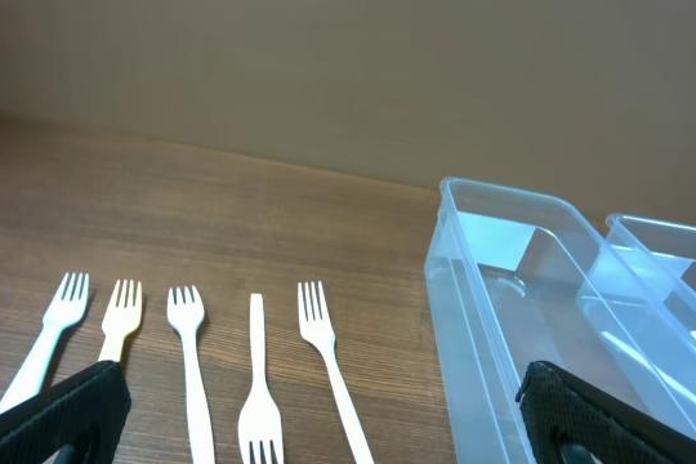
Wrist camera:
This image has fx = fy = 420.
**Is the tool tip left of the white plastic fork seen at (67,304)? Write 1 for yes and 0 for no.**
0

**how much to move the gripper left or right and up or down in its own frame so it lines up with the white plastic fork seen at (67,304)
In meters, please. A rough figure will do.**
Go 0.20 meters left and 0.12 meters down.

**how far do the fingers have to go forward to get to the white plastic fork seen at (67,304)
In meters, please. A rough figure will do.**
0.19 meters more.

